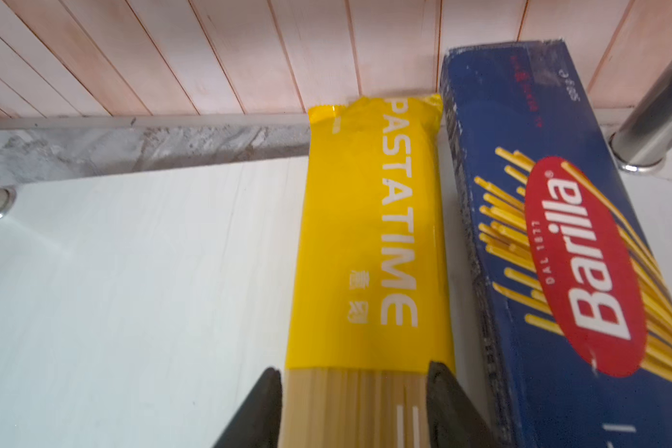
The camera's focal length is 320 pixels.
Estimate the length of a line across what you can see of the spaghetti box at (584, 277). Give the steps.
Real size: about 7.0 cm
Edges: (481, 320), (650, 250)
Apparent size = sqrt((650 - 481)^2 + (320 - 250)^2) = 183 px
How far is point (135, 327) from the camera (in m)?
0.191
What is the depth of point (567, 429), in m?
0.104
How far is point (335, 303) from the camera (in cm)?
14.3
